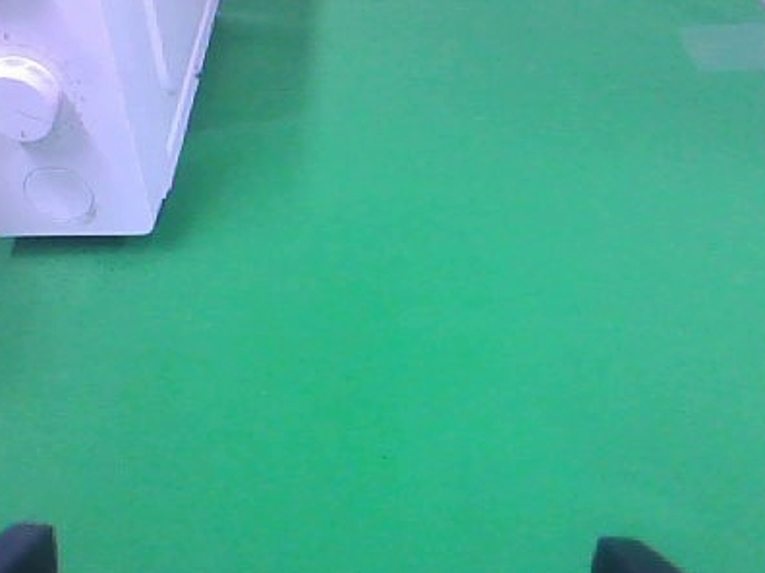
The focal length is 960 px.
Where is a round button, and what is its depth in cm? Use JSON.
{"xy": [18, 91], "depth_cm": 45.2}
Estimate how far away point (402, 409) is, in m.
0.453
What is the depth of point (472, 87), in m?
0.637
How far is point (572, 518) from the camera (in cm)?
40.8
